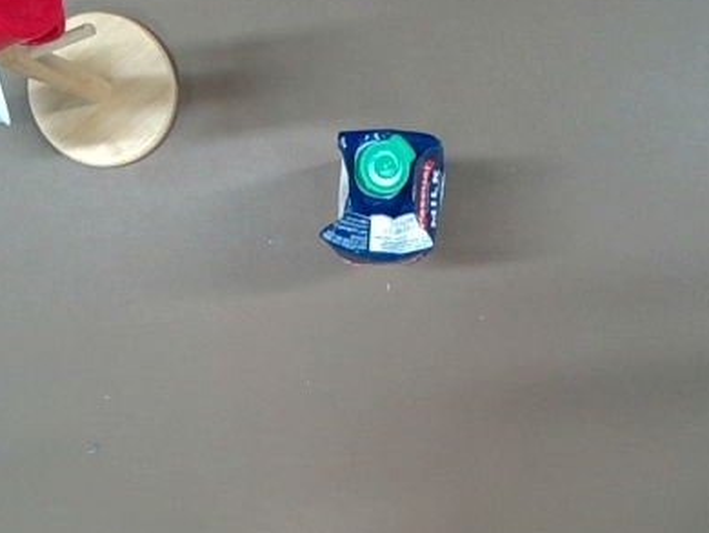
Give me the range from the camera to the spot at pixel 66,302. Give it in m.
0.639 m
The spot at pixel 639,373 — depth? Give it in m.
0.606 m
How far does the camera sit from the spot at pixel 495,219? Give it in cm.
60.5 cm
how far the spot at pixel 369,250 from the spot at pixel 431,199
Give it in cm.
5.7 cm
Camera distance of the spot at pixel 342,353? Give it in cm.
62.4 cm
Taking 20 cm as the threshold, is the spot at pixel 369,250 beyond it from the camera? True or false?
true
